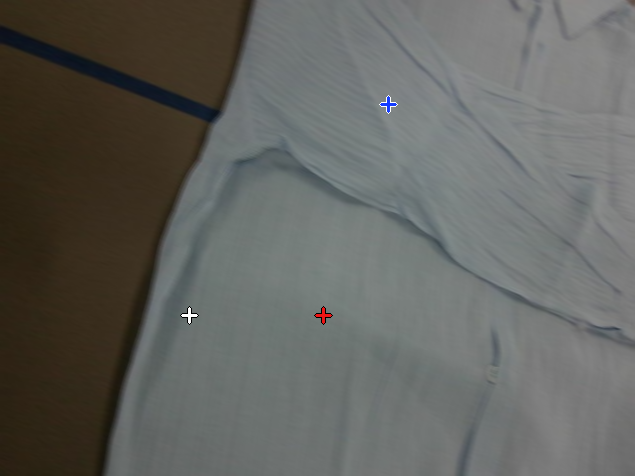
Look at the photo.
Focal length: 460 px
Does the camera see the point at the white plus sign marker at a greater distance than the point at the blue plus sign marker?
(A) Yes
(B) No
B
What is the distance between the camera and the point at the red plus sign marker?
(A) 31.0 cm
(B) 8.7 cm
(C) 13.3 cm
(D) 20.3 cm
A
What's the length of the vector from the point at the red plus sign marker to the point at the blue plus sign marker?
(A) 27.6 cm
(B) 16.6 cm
B
